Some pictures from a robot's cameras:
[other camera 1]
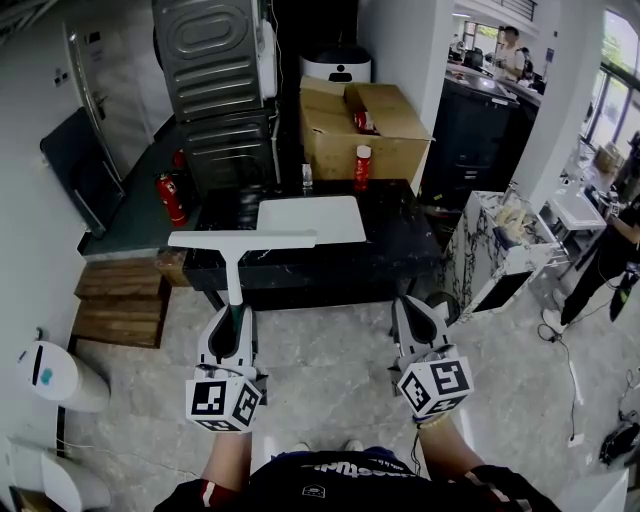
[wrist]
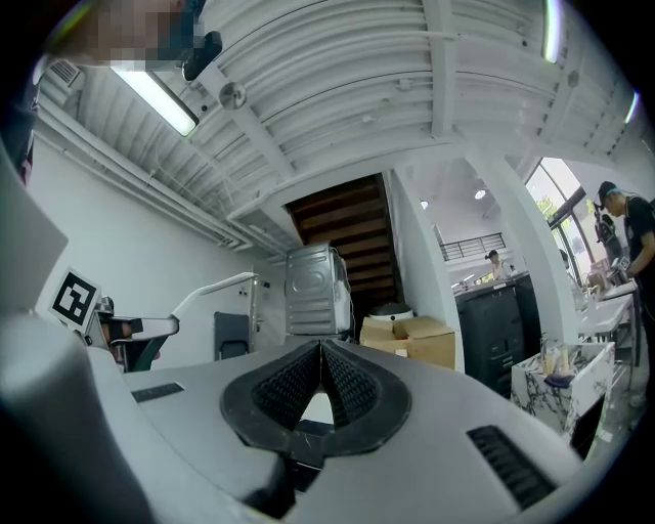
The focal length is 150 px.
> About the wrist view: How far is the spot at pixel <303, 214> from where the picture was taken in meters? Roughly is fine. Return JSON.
{"answer_m": 2.0}
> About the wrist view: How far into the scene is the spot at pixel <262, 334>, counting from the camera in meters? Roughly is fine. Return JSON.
{"answer_m": 2.6}
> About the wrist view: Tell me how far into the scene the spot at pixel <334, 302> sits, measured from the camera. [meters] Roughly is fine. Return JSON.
{"answer_m": 1.3}
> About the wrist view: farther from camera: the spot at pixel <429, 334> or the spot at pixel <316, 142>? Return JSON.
{"answer": "spot at pixel <316, 142>"}
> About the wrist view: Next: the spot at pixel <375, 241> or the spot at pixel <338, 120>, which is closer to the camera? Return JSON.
{"answer": "spot at pixel <338, 120>"}
